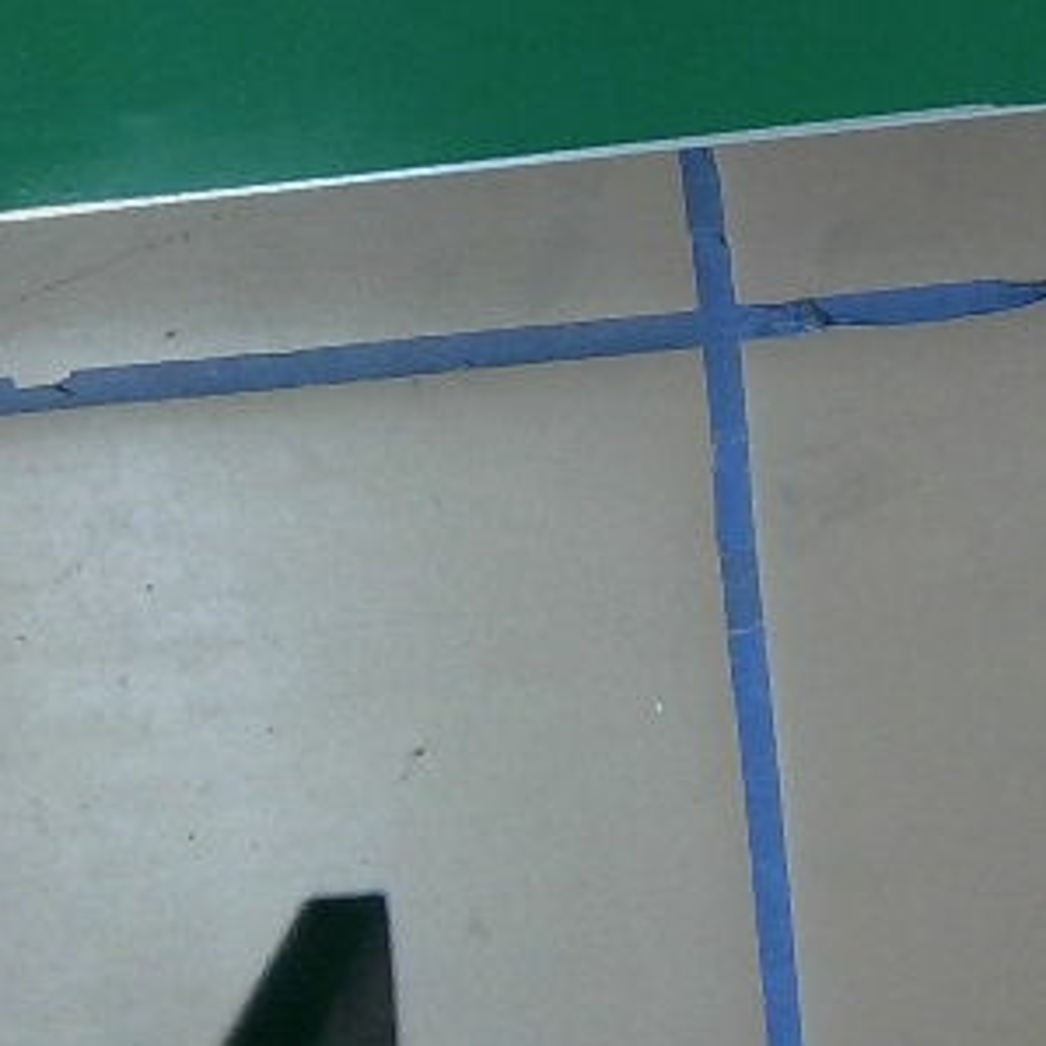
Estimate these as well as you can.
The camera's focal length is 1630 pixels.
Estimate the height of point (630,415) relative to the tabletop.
0.000 metres.
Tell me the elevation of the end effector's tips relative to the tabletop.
0.283 metres.
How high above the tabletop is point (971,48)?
0.072 metres.
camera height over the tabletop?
0.436 metres.
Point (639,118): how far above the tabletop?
0.071 metres.
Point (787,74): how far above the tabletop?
0.071 metres.
